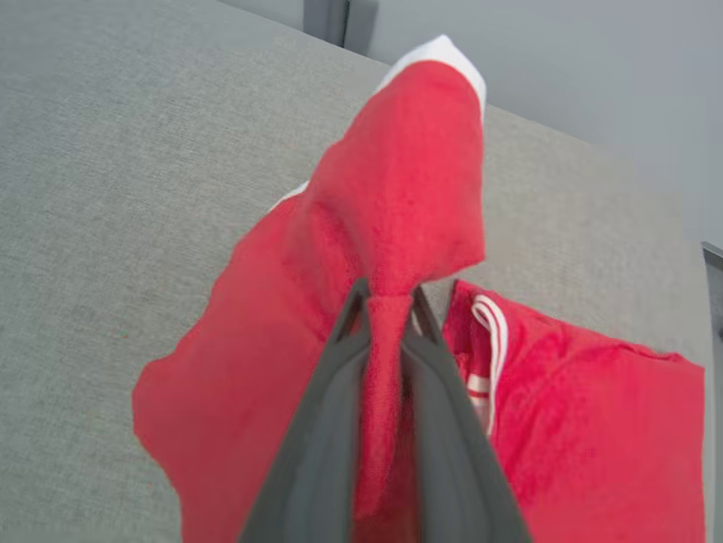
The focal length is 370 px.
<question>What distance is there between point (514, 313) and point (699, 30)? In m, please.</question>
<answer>Just about 0.502 m.</answer>
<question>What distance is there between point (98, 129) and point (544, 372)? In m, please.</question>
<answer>Just about 0.319 m.</answer>
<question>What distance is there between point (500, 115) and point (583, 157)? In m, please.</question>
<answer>Just about 0.088 m.</answer>
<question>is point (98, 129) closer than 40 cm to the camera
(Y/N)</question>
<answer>Y.</answer>
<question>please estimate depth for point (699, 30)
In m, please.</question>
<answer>Close to 0.404 m.</answer>
